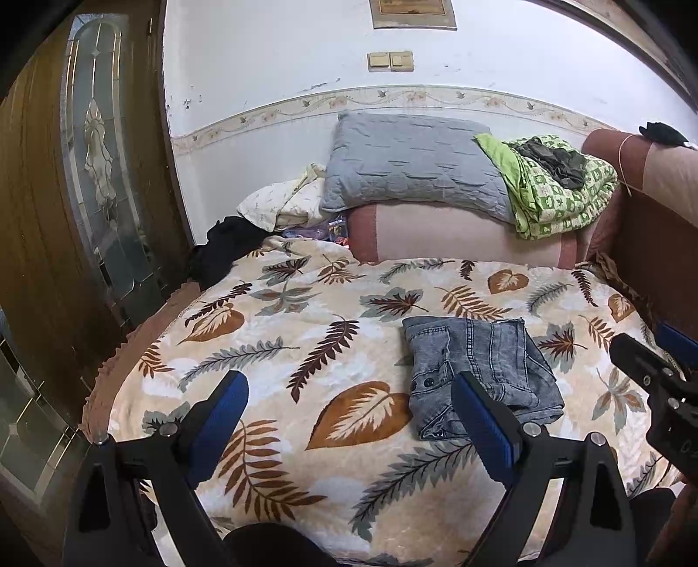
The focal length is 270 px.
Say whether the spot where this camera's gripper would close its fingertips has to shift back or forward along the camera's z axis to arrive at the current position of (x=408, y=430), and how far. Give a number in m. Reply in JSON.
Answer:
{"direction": "forward", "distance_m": 0.201}

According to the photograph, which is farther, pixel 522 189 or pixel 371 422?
pixel 522 189

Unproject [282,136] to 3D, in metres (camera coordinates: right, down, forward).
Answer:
(-0.272, -0.673, 0.933)

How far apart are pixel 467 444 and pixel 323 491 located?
0.647 feet

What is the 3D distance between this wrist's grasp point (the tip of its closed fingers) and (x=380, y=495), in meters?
0.240

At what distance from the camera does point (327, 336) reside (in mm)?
520

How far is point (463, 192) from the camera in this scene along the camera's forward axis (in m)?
0.672

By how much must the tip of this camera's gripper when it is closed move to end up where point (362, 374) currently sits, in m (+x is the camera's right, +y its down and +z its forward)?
(0.024, 0.088, 0.304)

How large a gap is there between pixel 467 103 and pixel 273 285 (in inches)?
37.38

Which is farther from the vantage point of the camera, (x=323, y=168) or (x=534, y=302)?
(x=323, y=168)

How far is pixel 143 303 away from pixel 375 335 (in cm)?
103.2

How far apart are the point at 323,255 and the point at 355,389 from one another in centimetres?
48.2

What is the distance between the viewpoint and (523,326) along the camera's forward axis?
0.407 m

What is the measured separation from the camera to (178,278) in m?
1.130

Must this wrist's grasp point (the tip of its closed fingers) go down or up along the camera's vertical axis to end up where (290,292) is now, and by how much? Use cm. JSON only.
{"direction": "up", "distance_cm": 5.3}

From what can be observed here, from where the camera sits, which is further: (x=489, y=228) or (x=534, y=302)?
(x=489, y=228)

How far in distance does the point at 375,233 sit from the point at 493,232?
0.363 meters

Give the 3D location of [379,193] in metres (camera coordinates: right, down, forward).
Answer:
(0.092, -0.315, 0.744)

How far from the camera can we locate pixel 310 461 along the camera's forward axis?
30.0 centimetres

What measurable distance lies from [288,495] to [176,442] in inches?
11.08

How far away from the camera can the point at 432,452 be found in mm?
296

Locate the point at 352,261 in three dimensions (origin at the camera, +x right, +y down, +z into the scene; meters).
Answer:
(0.013, -0.116, 0.812)

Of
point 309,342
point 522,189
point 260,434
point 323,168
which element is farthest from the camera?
point 323,168

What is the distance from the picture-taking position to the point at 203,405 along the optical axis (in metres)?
0.085

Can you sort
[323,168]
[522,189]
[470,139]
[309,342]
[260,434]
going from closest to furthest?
[260,434], [309,342], [522,189], [470,139], [323,168]

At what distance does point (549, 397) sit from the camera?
11.41 inches

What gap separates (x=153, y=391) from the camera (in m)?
0.397
